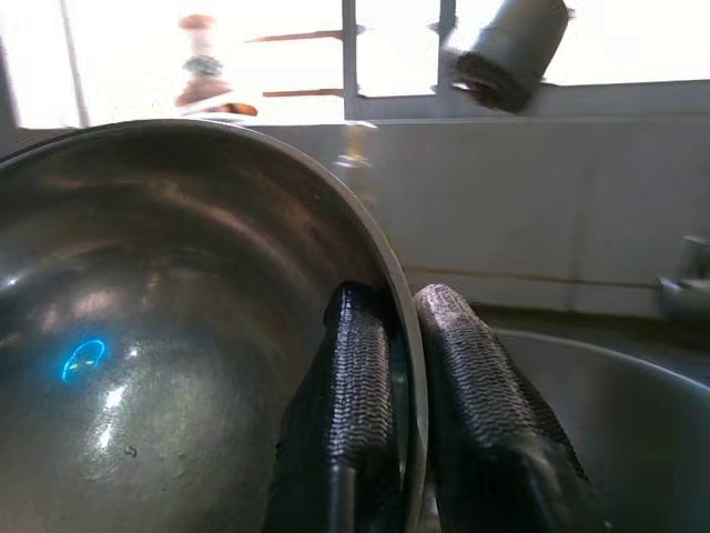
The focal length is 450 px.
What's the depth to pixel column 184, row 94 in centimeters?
79.8 cm
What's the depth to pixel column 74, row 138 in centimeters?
12.5 cm
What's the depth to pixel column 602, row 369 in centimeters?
38.6 cm
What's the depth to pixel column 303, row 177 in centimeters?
10.4 cm
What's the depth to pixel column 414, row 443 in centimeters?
6.9 cm
